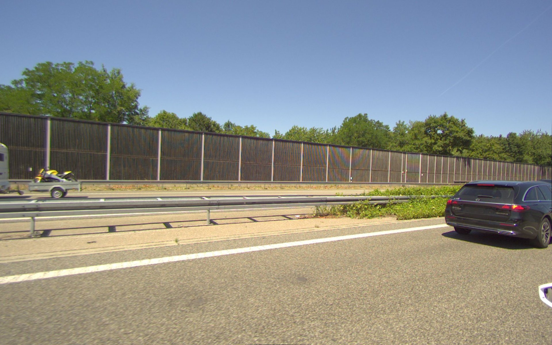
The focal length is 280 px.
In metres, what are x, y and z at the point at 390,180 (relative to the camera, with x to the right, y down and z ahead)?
(15.67, 0.87, 39.54)

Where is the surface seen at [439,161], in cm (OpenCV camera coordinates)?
(2724, -219, 4781)

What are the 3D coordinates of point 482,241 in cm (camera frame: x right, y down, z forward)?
(368, 116, 510)

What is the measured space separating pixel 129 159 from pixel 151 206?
20255mm

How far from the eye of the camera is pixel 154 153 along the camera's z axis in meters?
25.9

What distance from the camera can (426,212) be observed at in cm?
541

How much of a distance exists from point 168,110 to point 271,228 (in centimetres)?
5679

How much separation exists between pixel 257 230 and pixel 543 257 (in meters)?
5.91

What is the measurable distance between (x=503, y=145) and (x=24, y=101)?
270 ft

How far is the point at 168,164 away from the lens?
2656 centimetres

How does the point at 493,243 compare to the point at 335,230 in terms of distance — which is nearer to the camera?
the point at 493,243

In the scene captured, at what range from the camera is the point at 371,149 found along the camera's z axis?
40436 millimetres

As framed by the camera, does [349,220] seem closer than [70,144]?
Yes

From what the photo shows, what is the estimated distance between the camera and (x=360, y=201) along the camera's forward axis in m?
10.8

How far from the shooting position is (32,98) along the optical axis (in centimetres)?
2717

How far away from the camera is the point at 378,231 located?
7.68m

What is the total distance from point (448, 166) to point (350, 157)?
22.8 meters

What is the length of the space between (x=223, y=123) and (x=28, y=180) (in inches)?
1850

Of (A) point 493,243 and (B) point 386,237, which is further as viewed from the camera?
(B) point 386,237

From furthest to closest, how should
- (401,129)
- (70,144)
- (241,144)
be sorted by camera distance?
(401,129)
(241,144)
(70,144)

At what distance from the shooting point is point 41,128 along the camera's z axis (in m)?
21.7

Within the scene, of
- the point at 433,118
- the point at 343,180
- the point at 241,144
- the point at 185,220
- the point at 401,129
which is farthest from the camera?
the point at 433,118

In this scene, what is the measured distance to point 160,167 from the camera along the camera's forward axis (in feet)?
85.8
